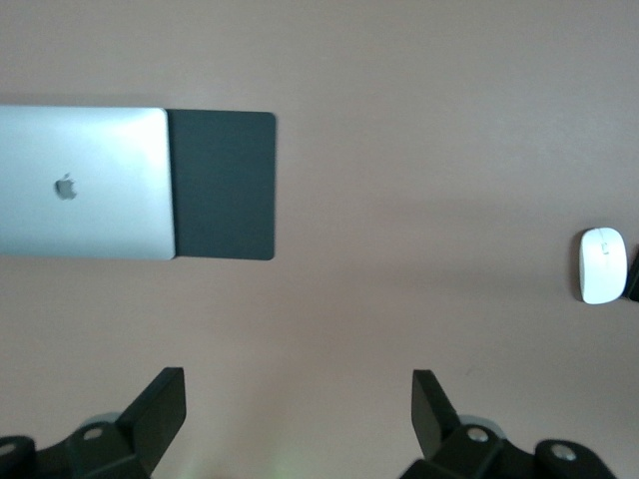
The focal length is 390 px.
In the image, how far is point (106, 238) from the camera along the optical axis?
558 millimetres

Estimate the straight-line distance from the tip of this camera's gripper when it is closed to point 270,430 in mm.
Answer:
532

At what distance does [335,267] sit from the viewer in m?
0.569

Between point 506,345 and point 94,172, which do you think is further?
point 506,345

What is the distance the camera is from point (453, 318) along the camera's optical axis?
0.582 metres

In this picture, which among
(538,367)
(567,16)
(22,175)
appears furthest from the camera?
(538,367)

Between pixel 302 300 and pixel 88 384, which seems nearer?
pixel 302 300

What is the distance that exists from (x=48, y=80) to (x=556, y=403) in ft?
2.917

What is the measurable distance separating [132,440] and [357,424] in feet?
1.887

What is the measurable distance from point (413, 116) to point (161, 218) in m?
0.379

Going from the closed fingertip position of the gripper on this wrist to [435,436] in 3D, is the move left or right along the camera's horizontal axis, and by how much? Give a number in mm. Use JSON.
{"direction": "right", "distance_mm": 46}

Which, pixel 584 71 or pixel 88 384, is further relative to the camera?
pixel 88 384

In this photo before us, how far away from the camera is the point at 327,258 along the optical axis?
56.7 cm

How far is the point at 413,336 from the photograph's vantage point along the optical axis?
59.0 cm

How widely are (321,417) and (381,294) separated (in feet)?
0.750

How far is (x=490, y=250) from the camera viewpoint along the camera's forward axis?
1.834 ft

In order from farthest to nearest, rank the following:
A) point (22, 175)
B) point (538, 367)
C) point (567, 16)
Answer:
1. point (538, 367)
2. point (22, 175)
3. point (567, 16)

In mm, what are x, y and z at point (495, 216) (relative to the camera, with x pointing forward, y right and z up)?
(548, 246, 40)

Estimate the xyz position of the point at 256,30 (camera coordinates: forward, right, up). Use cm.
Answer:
(50.3, -8.7, 28.0)

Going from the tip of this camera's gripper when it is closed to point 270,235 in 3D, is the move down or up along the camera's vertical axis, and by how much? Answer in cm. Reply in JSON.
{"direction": "up", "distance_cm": 7.5}

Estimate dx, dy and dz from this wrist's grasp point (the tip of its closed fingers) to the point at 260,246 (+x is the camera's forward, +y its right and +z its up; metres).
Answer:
(0.400, -0.081, 0.058)

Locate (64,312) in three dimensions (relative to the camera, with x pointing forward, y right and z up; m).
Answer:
(0.597, -0.402, -0.107)

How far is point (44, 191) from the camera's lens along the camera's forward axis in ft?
1.788

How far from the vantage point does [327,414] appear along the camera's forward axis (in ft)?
2.040

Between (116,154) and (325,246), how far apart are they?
318 mm

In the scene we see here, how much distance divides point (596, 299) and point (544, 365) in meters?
0.127

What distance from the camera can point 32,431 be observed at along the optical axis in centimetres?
64.2
